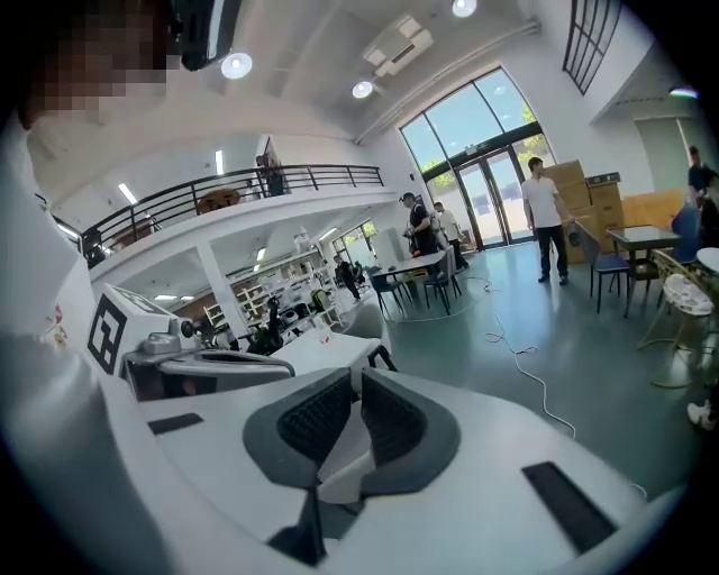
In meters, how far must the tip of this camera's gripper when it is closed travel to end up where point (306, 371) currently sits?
0.813

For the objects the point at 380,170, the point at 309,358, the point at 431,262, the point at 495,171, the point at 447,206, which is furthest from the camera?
the point at 380,170

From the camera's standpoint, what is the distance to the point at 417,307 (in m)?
2.784

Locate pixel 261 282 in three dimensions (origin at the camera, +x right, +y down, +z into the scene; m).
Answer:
(-1.899, -0.042, 2.982)

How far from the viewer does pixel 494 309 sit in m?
1.754

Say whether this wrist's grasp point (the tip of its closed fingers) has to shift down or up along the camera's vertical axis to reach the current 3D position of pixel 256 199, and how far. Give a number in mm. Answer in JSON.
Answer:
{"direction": "up", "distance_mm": 1930}

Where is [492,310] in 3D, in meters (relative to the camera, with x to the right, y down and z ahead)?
(1.615, 0.317, 1.755)

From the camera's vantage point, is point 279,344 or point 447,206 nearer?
point 279,344

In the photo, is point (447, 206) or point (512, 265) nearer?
point (512, 265)

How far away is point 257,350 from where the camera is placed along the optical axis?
218.4cm

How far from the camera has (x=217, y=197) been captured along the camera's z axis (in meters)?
2.601

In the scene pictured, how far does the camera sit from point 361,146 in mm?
5151

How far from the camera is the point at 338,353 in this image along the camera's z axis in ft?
2.742

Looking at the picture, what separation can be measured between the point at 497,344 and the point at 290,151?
555.1cm

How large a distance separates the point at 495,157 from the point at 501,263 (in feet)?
9.255

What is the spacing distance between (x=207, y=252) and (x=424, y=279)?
4540 mm

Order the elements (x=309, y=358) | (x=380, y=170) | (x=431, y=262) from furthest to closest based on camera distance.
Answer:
(x=380, y=170)
(x=431, y=262)
(x=309, y=358)

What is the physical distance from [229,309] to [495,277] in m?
4.544

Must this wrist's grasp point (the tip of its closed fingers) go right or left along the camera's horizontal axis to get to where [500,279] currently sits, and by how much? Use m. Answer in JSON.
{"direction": "right", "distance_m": 2.344}

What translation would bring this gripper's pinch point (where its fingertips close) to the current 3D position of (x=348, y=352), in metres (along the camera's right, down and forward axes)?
(-0.050, 0.284, 0.704)

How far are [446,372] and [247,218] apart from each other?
147.49 inches

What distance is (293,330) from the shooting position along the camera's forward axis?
3.163 metres

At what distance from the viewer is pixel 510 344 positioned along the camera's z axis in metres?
1.183

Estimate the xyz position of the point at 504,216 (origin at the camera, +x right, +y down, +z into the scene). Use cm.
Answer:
(378.0, -179.2, 346.1)

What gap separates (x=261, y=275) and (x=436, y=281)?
316.2 centimetres

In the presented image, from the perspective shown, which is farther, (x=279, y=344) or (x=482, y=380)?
(x=279, y=344)

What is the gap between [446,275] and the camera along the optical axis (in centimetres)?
215.1
